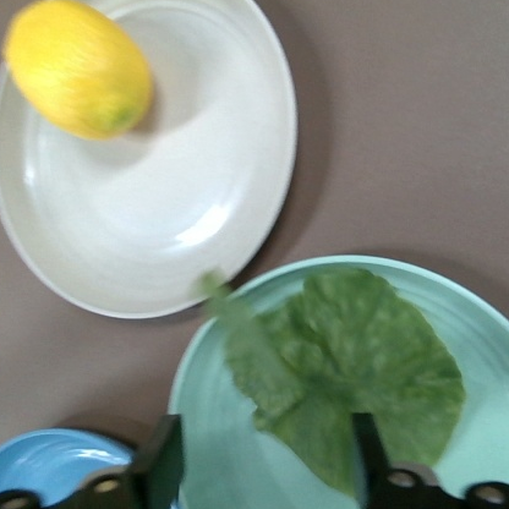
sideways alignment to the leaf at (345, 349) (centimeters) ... right by 3.4
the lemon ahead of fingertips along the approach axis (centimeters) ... 7.9
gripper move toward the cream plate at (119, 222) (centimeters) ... left by 9.6; up by 6.8; forward by 13.2
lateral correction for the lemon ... left
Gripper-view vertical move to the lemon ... up
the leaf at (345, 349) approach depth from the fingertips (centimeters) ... 6.5
